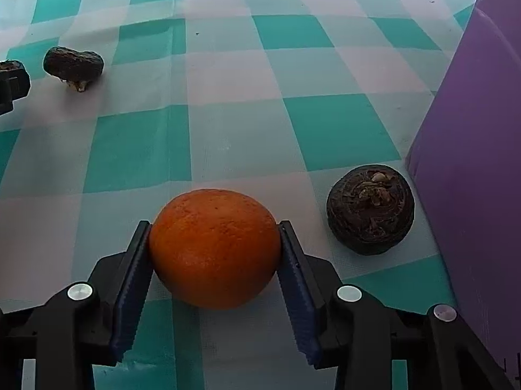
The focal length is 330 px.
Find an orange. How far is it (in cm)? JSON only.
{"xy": [212, 242], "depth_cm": 9.3}
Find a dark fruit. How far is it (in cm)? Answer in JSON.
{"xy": [370, 204], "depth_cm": 12.0}
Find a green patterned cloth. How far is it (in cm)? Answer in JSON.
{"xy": [275, 10], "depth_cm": 27.6}
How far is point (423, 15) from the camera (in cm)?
27.1
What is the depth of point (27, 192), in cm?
15.8
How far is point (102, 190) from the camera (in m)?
0.157
